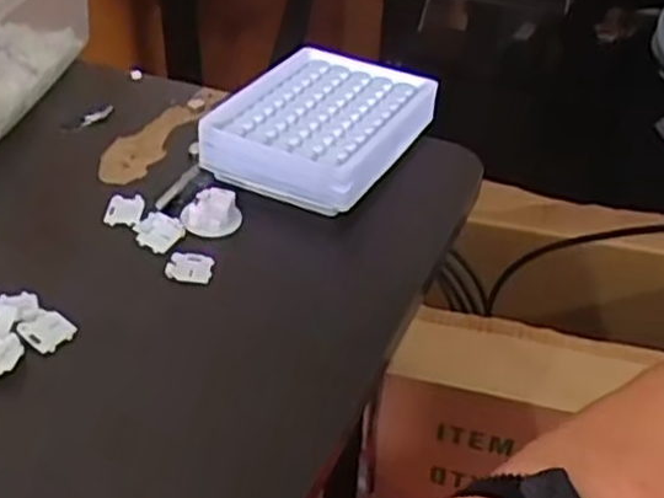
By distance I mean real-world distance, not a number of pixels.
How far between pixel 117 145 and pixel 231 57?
784 mm

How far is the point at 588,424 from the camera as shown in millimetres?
315

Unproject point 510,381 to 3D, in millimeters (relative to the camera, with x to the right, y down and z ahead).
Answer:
(126, 94, 600)

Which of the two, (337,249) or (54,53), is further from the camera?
(54,53)

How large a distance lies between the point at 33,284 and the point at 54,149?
0.438 feet

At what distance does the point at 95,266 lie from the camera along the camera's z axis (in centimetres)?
41.8

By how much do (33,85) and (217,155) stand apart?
6.16 inches

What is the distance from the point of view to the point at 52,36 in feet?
2.090

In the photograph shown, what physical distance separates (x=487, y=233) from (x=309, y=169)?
30.5 centimetres

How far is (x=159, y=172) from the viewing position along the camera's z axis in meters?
0.501

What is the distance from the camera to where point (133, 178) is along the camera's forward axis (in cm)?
49.8

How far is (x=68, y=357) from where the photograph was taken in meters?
0.383

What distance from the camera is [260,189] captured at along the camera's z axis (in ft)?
1.588

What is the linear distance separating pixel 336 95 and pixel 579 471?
302mm

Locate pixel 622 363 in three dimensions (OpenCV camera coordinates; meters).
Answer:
(0.216, 0.085, 0.638)

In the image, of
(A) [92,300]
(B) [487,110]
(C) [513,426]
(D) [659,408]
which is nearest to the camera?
(D) [659,408]

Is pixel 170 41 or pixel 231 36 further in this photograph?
pixel 231 36

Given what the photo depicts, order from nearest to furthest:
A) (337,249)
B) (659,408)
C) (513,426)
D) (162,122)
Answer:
1. (659,408)
2. (337,249)
3. (162,122)
4. (513,426)

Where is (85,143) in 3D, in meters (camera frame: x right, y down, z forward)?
(-0.157, -0.067, 0.528)

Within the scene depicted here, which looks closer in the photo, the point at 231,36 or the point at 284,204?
the point at 284,204

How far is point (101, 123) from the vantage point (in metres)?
0.552

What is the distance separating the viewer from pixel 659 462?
29.7 centimetres

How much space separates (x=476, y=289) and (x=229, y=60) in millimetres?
719
